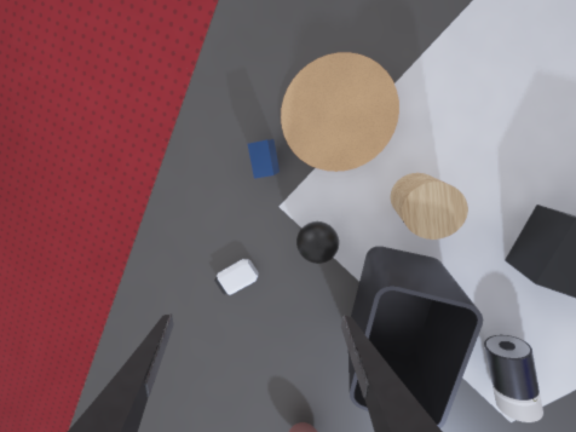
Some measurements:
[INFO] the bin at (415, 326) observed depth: 316 mm
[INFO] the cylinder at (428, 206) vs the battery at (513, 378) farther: The battery
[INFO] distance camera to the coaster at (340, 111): 274 mm
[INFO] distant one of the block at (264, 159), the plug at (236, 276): The plug
